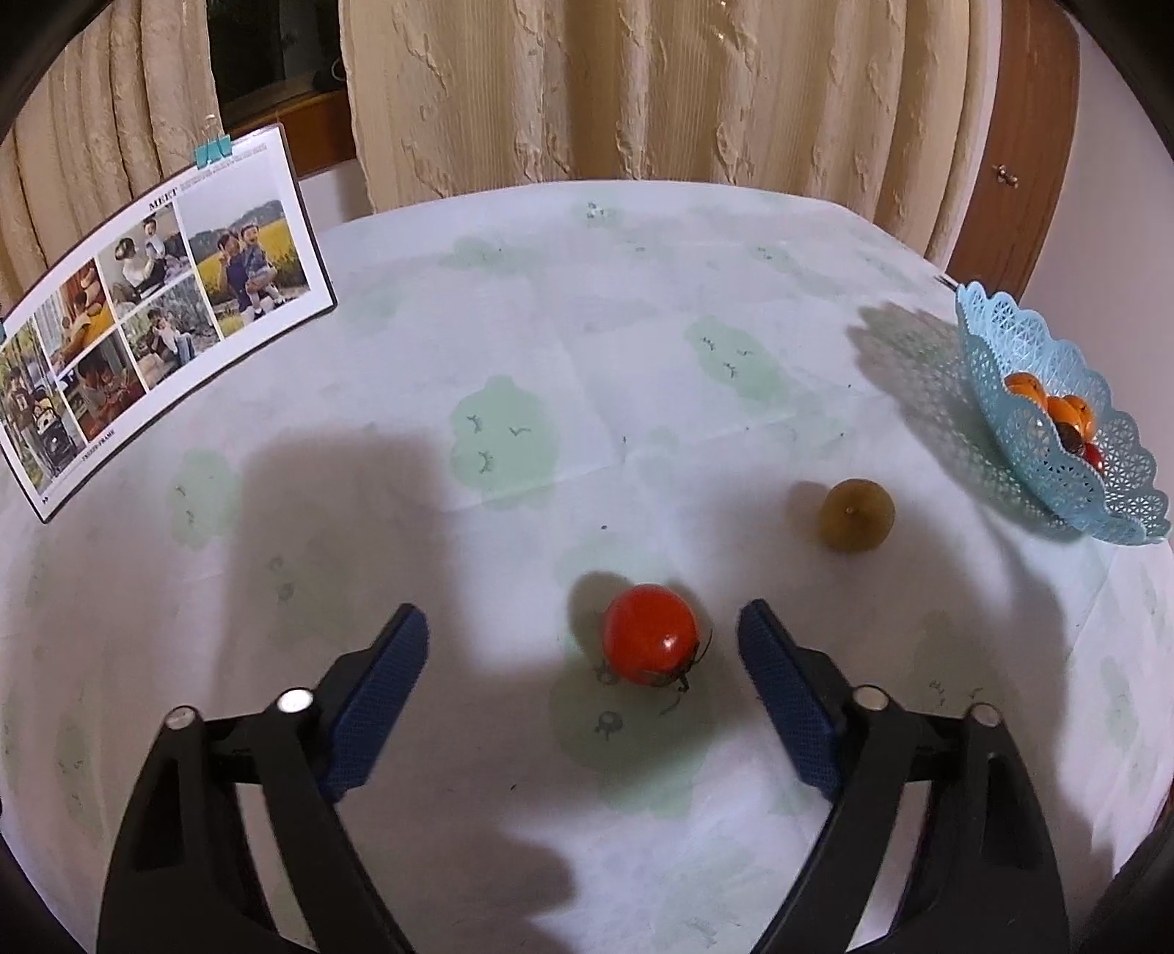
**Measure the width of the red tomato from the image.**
Around 2.6 centimetres.

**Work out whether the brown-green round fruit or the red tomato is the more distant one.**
The brown-green round fruit.

